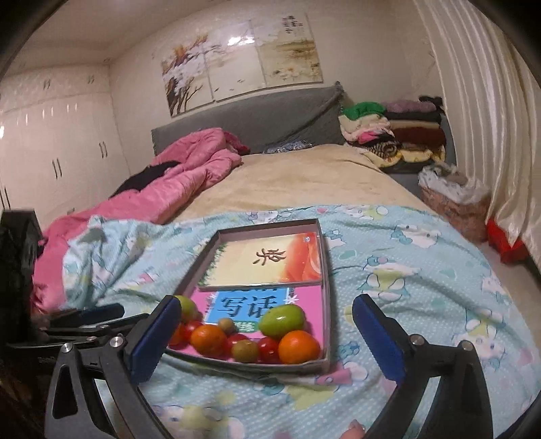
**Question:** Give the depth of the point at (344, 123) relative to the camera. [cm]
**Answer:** 161.4cm

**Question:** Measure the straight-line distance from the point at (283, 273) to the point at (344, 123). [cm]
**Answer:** 183.1cm

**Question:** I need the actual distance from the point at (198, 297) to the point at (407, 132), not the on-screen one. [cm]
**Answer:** 171.8cm

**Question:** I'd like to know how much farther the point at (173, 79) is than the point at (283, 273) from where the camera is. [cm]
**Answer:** 143.8cm

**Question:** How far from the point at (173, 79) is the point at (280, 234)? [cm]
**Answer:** 256.9cm

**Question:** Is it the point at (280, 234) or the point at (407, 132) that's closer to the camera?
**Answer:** the point at (280, 234)

